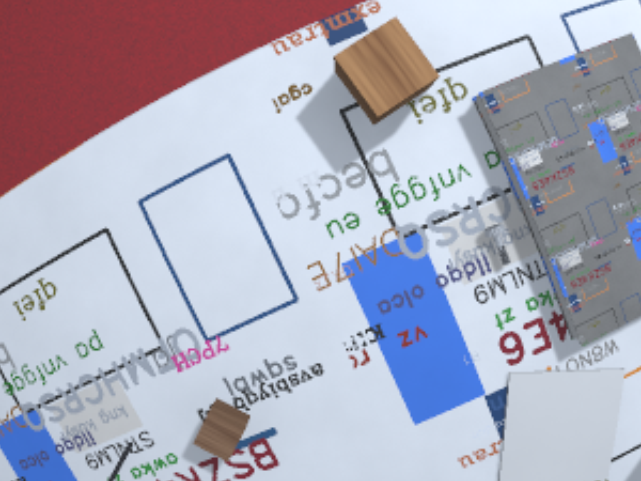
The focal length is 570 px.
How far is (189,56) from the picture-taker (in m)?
1.005

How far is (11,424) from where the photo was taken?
1.358 ft

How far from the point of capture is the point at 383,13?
0.377 metres

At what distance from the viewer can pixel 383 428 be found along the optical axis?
1.318 feet

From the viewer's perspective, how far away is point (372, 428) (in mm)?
402

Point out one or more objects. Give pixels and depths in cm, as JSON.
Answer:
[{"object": "bolt", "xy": [498, 242], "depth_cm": 37.7}, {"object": "book", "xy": [601, 184], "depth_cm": 36.0}, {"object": "block", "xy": [385, 69], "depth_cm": 33.5}, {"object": "cube", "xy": [223, 430], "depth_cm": 37.7}, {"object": "tile", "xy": [560, 426], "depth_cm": 39.3}]
